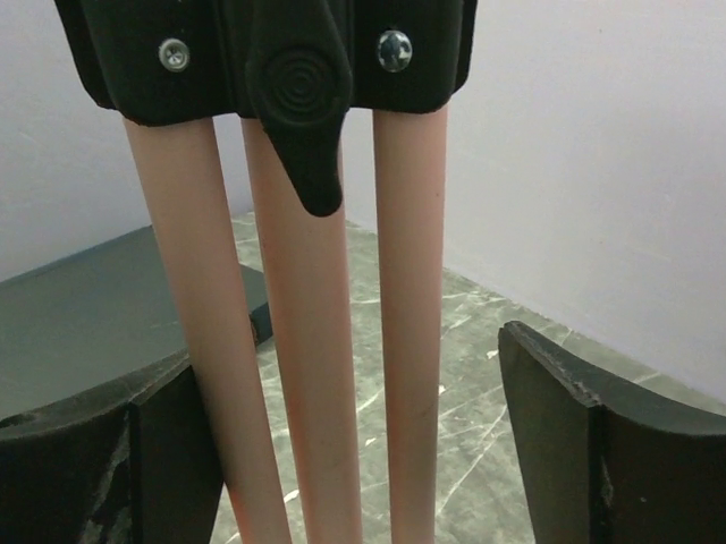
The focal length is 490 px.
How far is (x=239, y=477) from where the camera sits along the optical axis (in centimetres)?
11.5

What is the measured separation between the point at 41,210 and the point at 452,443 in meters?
0.602

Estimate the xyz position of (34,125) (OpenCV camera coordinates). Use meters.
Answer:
(-0.403, -0.181, 0.629)

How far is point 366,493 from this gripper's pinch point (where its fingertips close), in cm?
25.3

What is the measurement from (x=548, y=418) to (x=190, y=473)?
0.076 metres

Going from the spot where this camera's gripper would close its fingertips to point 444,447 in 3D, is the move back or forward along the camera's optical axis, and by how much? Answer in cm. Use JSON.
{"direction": "forward", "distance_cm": 23.8}

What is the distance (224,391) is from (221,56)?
0.214 feet

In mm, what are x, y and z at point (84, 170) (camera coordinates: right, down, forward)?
(-371, -136, 680)

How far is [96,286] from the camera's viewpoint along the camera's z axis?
0.555 metres

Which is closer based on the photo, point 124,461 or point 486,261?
point 124,461

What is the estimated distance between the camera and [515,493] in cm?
34.6

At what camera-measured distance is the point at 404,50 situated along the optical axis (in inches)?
2.99

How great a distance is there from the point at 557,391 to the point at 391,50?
2.70 inches

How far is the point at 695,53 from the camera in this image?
34.7 cm

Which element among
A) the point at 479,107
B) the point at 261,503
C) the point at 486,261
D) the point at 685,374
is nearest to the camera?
the point at 261,503

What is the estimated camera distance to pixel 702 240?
1.256 feet

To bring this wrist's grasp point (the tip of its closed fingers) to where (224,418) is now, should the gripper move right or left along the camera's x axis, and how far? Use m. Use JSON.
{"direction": "left", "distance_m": 0.035}

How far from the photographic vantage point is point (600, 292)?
1.548 feet

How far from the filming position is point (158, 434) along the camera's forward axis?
9.1 cm

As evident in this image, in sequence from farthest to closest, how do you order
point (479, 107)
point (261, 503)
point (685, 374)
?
point (479, 107)
point (685, 374)
point (261, 503)

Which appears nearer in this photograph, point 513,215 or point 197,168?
point 197,168

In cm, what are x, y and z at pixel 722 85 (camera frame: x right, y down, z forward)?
(26.3, -13.7, 33.9)

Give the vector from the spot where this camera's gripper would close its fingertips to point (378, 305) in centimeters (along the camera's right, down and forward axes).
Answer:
(1.4, 2.0, 41.6)

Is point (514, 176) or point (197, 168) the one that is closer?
point (197, 168)

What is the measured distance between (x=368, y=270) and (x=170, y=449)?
54.3 centimetres

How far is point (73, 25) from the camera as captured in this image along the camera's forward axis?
74 millimetres

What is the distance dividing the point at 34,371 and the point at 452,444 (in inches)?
14.07
